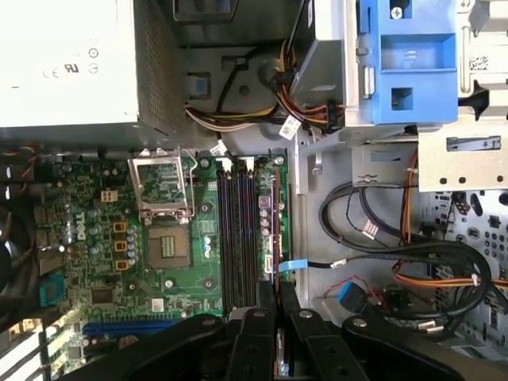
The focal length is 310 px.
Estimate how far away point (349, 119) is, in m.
0.160
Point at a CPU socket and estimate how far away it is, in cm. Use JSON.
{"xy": [167, 238], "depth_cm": 30.2}
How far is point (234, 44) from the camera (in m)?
0.301
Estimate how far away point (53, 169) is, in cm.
29.6
